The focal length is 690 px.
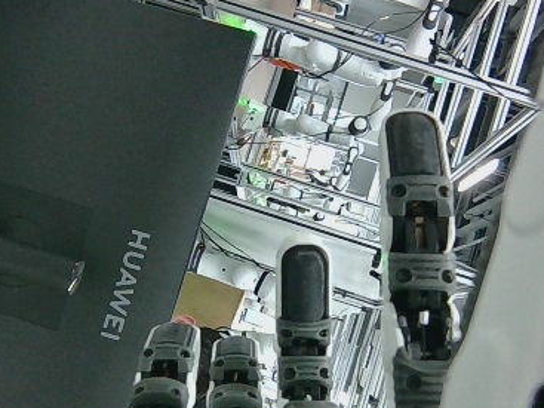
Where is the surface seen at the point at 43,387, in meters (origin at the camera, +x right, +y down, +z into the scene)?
(-0.215, 0.173, 0.632)

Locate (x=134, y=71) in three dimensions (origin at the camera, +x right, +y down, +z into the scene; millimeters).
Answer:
(-132, -126, 665)

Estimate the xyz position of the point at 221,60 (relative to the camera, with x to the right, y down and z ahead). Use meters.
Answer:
(-0.048, -0.136, 0.661)

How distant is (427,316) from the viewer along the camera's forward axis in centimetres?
17.9

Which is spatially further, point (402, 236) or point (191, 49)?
point (191, 49)

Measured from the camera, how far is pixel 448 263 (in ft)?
0.605

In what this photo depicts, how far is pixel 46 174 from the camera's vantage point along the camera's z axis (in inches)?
25.82

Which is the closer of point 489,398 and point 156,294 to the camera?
point 489,398

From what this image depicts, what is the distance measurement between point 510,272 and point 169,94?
600mm

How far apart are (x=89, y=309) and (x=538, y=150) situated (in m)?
0.597

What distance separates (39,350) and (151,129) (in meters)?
0.234

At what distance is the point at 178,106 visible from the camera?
0.658 metres

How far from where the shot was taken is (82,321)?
2.086 ft

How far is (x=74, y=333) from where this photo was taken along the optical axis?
2.084 feet

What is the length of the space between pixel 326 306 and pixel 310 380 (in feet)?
0.099

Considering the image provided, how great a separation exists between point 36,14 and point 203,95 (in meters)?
0.188

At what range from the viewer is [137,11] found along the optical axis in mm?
675

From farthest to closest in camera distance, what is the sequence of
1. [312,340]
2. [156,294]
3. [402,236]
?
[156,294]
[312,340]
[402,236]

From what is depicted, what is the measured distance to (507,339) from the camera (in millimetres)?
81

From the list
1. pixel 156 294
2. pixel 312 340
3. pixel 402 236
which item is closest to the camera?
pixel 402 236

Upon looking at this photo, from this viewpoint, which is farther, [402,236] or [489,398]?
[402,236]

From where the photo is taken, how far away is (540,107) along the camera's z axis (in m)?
0.089

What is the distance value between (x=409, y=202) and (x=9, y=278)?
21.44 inches
